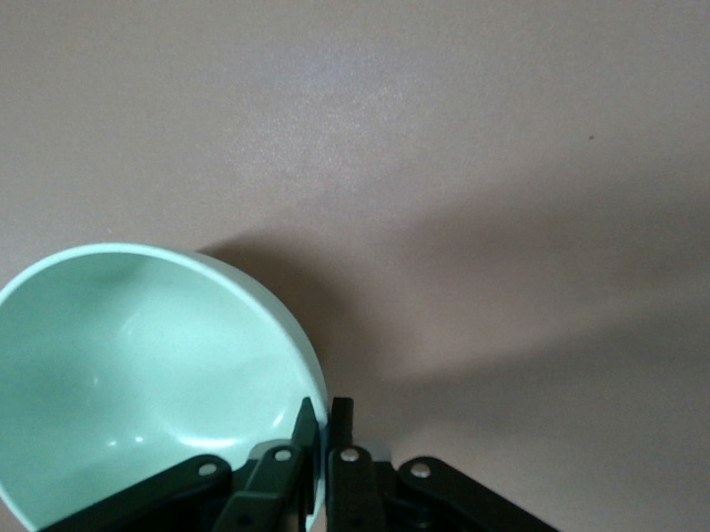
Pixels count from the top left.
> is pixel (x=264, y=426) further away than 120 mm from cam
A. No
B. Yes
B
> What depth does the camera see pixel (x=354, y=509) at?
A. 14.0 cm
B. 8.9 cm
B
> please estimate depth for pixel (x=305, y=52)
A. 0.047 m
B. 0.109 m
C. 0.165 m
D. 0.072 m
C
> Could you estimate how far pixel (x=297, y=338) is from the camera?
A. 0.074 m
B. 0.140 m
B
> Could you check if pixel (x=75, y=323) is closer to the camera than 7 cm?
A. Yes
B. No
B
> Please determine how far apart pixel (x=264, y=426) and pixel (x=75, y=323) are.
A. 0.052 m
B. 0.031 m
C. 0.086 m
C
